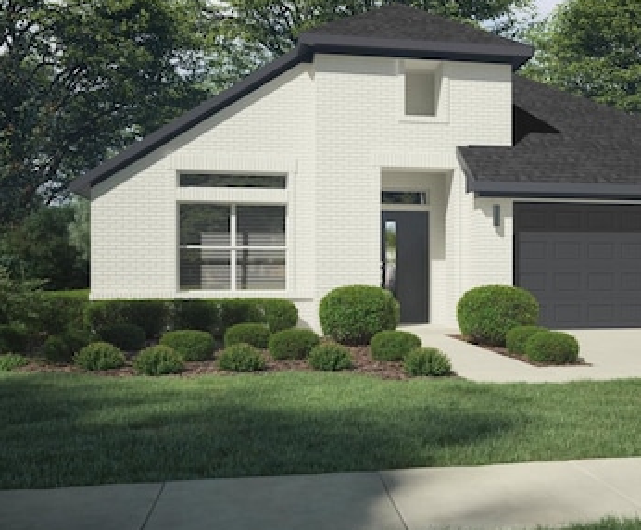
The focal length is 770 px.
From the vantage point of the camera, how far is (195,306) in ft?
50.2

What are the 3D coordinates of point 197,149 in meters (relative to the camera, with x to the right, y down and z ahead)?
(-2.69, -2.58, 17.39)

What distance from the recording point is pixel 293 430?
739 centimetres

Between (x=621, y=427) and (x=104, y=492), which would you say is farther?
(x=621, y=427)

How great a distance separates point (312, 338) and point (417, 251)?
6536 millimetres

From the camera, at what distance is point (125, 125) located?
34.0m

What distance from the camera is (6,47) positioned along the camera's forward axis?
30.9m

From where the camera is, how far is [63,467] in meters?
6.27

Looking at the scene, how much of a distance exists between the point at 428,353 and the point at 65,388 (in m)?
4.78

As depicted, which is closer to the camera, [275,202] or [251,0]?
[275,202]

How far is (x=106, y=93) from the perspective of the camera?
32.8 meters

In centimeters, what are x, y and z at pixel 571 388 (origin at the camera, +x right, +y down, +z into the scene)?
(315, 155, 944)

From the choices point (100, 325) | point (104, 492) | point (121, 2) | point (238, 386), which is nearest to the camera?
point (104, 492)

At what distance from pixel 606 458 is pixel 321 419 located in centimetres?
289

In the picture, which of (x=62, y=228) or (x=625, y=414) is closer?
(x=625, y=414)

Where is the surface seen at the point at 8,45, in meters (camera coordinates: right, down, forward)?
(-11.87, -8.47, 30.79)

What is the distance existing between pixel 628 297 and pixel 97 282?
12003 millimetres

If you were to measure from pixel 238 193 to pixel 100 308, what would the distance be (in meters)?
4.09

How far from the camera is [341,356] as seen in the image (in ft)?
38.2

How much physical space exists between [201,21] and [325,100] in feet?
69.4

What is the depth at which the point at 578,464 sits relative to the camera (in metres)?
5.99

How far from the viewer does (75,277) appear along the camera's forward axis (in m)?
30.2

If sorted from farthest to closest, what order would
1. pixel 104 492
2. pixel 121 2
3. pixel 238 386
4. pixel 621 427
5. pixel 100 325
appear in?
pixel 121 2 → pixel 100 325 → pixel 238 386 → pixel 621 427 → pixel 104 492
